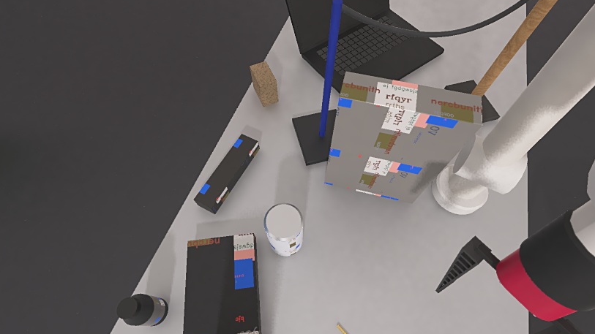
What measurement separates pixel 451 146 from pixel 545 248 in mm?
225

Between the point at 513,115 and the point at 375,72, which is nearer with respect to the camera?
the point at 513,115

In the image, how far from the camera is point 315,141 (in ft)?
2.321

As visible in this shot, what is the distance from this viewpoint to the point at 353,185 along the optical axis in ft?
2.116

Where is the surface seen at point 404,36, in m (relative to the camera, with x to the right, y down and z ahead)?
(0.309, -0.378, 0.878)

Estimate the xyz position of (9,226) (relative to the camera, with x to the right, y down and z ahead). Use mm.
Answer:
(-1285, 268, 1382)

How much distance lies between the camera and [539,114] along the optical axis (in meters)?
0.424

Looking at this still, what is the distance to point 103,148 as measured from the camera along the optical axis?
1.571 metres

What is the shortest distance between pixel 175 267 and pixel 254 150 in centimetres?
28.5

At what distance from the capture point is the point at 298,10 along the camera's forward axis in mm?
787

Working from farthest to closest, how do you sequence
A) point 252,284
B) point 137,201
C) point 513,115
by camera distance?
point 137,201 > point 252,284 > point 513,115

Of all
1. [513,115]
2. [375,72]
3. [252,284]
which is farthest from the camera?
[375,72]

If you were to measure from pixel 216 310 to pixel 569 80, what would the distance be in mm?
612

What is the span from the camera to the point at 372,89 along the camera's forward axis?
42.8cm

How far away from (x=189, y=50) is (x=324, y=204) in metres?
1.662

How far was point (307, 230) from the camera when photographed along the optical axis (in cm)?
62.5

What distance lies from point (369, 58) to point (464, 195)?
44.3 centimetres

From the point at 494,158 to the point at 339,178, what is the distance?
0.894ft

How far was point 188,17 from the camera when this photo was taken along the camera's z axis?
2.049m

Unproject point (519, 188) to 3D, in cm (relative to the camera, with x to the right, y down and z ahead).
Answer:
(48.3, 4.6, 66.7)

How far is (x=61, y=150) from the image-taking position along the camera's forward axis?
5.144 feet

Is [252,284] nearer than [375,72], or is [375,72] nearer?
[252,284]
